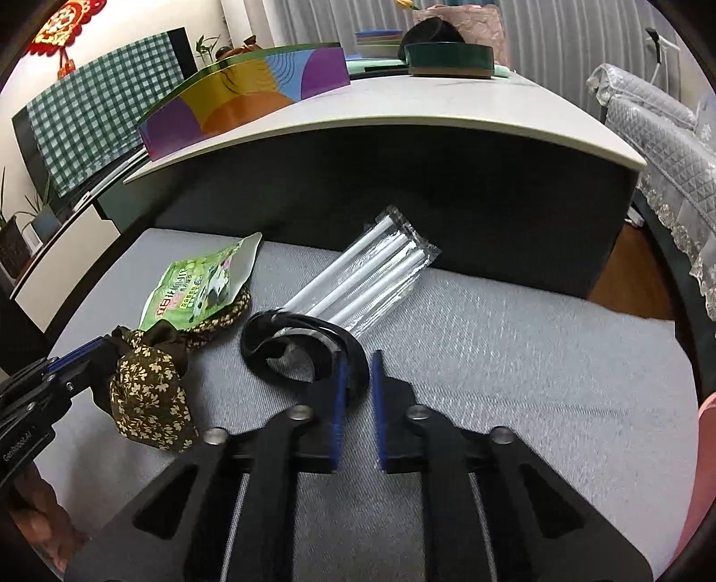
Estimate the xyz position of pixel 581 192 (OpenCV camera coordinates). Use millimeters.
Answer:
(110, -50, 95)

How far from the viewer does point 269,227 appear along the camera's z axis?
8.70 inches

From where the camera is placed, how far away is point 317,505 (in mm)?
97

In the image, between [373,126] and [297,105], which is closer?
[373,126]

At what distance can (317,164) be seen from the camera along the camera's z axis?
0.15 m

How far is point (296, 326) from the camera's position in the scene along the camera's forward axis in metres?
0.12

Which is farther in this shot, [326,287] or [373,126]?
[326,287]

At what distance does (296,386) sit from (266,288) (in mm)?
87

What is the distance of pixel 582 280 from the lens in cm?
12.8

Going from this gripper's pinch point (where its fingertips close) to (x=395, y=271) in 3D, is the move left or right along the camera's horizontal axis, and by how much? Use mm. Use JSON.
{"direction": "right", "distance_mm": 20}

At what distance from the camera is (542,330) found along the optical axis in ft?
0.43

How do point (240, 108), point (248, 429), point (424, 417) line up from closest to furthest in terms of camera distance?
1. point (424, 417)
2. point (248, 429)
3. point (240, 108)

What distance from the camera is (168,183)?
0.792ft

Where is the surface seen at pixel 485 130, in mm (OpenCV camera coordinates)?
(59, -75, 100)

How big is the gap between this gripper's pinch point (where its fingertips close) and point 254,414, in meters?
0.06

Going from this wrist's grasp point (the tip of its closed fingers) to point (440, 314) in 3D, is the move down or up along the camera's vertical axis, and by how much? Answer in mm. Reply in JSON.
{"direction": "up", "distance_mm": 25}

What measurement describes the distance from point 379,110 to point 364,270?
9.3cm

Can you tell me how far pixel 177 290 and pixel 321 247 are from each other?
0.465ft

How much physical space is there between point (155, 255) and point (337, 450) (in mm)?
346

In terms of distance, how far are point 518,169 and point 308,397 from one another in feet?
0.44

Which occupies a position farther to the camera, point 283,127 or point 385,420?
point 283,127

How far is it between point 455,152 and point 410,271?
0.228 ft

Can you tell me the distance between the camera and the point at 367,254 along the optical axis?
0.507ft

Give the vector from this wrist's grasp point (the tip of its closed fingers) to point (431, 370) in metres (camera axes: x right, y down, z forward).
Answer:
(0.036, 0.002, 0.003)

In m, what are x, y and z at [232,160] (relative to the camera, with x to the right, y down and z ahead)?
(-0.097, -0.104, 0.180)

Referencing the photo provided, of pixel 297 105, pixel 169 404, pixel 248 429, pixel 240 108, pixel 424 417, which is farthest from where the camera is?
pixel 297 105

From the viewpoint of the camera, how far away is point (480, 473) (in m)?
0.06
